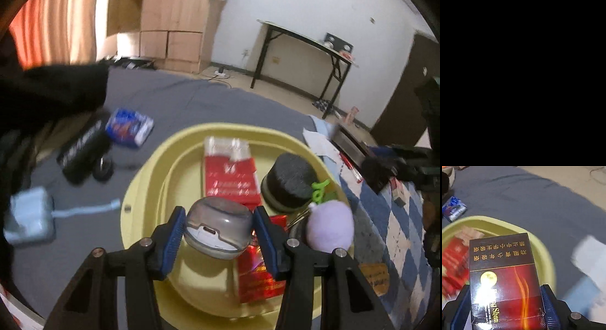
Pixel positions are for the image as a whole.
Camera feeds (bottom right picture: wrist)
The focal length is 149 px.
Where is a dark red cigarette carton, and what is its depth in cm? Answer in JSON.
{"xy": [504, 285], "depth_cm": 11.1}
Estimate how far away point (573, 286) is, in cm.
19.5
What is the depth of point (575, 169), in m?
1.178
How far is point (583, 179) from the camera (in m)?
1.072
